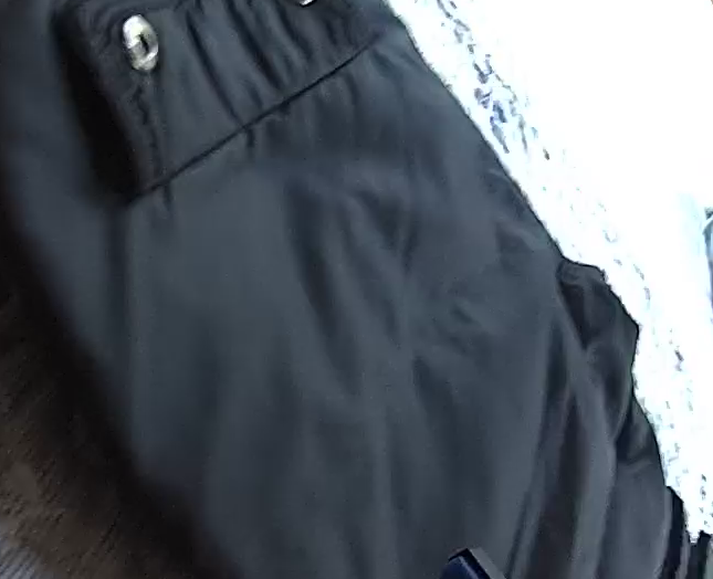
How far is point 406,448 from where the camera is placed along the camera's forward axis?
0.176 metres

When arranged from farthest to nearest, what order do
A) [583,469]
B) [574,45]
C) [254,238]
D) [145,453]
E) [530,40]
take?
[574,45] → [530,40] → [583,469] → [254,238] → [145,453]

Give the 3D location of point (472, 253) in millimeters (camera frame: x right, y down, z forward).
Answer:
(39, -12, 227)

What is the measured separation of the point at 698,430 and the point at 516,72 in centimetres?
51.0

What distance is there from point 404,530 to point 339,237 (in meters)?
0.076

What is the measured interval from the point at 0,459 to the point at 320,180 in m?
0.102

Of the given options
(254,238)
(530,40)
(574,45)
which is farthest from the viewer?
(574,45)

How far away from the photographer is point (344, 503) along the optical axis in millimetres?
153

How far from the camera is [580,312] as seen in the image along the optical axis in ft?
1.000

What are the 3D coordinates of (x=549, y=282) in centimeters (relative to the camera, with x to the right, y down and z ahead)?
(7.9, -0.4, 27.1)

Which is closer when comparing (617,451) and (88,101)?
(88,101)

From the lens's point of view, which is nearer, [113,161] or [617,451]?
[113,161]

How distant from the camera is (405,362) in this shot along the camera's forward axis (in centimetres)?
18.5

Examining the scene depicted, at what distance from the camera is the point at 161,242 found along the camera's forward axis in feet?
0.418

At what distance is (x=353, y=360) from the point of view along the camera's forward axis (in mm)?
167

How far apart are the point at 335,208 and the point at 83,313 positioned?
7.9 centimetres

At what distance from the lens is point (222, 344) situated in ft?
0.442

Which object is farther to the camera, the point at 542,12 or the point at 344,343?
the point at 542,12

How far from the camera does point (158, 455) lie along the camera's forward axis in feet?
0.392

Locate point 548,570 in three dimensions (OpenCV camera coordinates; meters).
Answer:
(0.073, 0.095, 0.222)

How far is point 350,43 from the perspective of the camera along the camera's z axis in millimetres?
196

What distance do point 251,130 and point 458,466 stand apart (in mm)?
108

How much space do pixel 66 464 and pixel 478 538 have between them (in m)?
0.119
